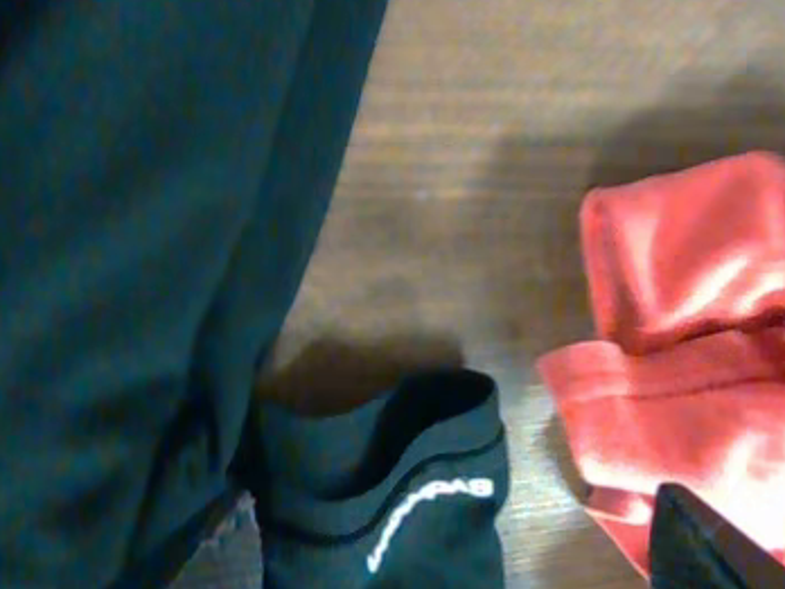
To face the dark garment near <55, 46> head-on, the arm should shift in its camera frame up.
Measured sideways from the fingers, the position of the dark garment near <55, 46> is ten centimetres left.
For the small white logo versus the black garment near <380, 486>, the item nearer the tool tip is the black garment.
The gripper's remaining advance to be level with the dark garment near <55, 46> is twelve centimetres.
